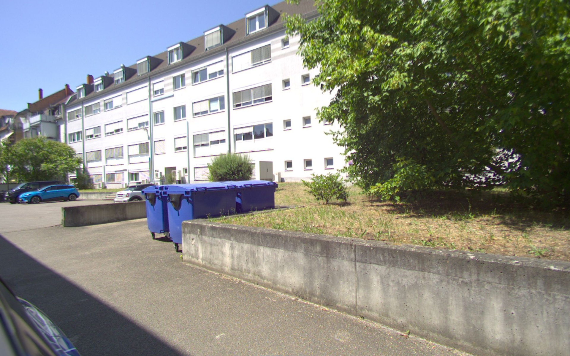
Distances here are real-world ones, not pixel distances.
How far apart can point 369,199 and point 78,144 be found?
4623 centimetres

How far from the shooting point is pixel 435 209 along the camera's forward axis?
540 centimetres

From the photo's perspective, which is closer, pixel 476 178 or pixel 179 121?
pixel 476 178

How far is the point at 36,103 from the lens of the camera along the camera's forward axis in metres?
52.2

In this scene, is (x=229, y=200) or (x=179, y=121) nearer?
(x=229, y=200)

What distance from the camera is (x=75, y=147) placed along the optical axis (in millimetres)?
42427

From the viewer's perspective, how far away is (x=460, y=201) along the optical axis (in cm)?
609

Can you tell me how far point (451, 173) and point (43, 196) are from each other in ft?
101

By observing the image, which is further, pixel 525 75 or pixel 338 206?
pixel 338 206

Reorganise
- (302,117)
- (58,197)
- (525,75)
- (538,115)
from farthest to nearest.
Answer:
(58,197) > (302,117) > (525,75) > (538,115)

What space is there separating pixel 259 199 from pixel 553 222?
194 inches

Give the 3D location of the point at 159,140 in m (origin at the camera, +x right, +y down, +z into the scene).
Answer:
(-12.84, -3.80, 31.49)

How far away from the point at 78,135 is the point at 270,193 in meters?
46.8

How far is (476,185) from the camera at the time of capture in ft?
17.8

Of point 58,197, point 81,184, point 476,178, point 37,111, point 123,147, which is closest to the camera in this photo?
point 476,178

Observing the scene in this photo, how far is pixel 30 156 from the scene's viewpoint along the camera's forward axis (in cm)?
3928

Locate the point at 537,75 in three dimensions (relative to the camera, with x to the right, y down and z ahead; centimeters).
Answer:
(331, -127, 381)

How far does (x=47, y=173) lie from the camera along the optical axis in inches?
1404

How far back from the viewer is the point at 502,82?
4.42m

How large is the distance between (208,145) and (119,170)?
1547cm

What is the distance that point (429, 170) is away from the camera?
5360 millimetres

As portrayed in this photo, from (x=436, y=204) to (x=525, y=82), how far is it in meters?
2.58

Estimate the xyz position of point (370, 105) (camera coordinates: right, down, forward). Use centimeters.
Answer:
(161, -125, 532)
